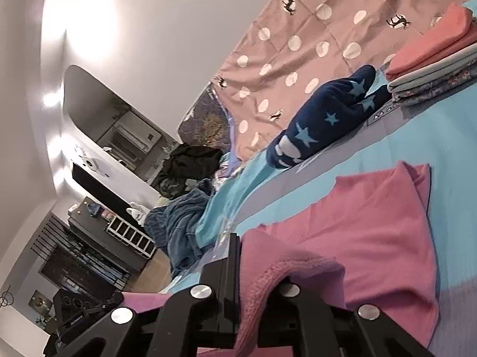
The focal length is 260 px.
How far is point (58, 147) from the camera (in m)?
3.342
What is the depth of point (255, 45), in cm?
118.3
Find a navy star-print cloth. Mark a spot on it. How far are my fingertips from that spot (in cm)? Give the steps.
Where the fingertips would meet: at (245, 246), depth: about 12.9 cm
Navy star-print cloth: at (338, 107), depth: about 44.1 cm
Forward = object depth - fingertip depth = 44.1 - 12.9 = 31.2 cm
Right of the fingertips: about 17.4 cm
Down from the fingertips: about -16.2 cm
Straight-line distance = sqrt(forward^2 + right^2 + down^2) = sqrt(31.2^2 + 17.4^2 + (-16.2)^2) = 39.2 cm
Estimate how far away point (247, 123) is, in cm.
130.0
